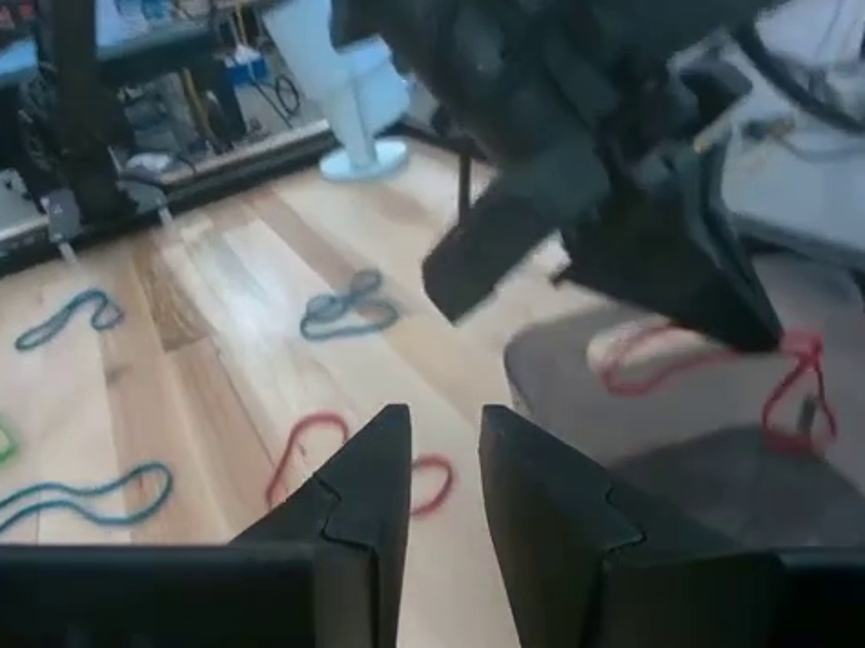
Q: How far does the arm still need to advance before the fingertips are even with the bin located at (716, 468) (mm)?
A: 124
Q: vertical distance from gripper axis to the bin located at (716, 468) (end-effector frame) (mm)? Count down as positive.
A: +95
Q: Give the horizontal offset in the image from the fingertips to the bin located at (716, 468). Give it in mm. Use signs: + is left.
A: -132
